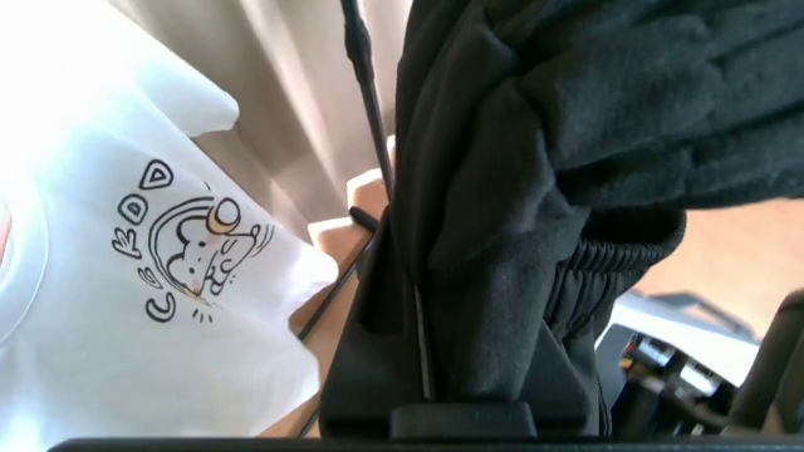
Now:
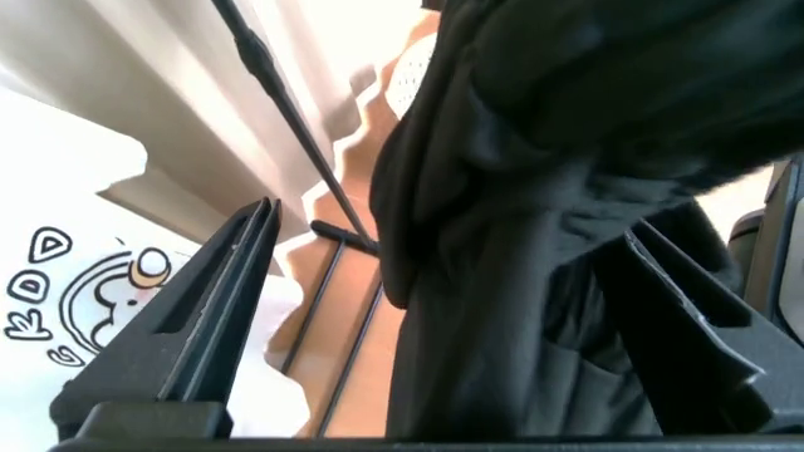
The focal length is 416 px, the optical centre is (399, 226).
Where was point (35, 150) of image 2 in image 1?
[154, 90]
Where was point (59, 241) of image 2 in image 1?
[164, 175]
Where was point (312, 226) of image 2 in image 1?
[350, 212]
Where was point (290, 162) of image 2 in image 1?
[343, 148]
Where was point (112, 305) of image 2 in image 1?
[186, 242]
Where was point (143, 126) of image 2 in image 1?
[233, 86]
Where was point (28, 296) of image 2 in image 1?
[130, 217]
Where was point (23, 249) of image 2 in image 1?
[138, 174]
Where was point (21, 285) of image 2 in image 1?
[128, 206]
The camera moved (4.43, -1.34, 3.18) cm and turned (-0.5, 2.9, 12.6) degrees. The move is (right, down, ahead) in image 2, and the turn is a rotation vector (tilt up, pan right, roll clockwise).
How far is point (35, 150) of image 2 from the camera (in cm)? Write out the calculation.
In image 1: (154, 90)
Lens distortion: small
Corrected for the turn = (154, 90) rotated by (0.5, -2.9, -12.6) degrees = (99, 143)
Parallax in x = 99 - 35 = 64 px
Pixels from centre = 99 - 399 = -300 px
Depth = (focal length * move right - pixels from centre * move ahead) / parallax = (416 * 4.43 - (-300) * 3.18) / 64 = (1842.88 - (-954)) / 64 = 2796.88 / 64 = 43.7 cm
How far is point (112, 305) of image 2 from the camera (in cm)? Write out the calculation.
In image 1: (186, 242)
Lens distortion: small
Corrected for the turn = (186, 242) rotated by (0.5, -2.9, -12.6) degrees = (168, 288)
Parallax in x = 168 - 112 = 56 px
Pixels from centre = 168 - 399 = -231 px
Depth = (focal length * move right - pixels from centre * move ahead) / parallax = (416 * 4.43 - (-231) * 3.18) / 56 = (1842.88 - (-734.58)) / 56 = 2577.46 / 56 = 46.0 cm
